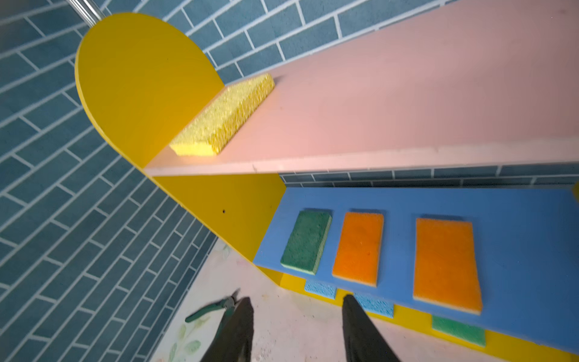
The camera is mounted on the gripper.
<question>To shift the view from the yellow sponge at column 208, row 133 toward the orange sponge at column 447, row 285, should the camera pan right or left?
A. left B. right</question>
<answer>B.</answer>
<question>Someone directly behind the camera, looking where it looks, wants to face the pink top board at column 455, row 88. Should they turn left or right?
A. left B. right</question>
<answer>B.</answer>
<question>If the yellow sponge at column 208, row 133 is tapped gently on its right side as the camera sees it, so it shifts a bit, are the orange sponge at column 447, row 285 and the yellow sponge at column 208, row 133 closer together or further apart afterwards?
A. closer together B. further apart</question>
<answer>B.</answer>
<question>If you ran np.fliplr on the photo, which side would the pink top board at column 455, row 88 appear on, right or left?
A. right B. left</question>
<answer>B.</answer>
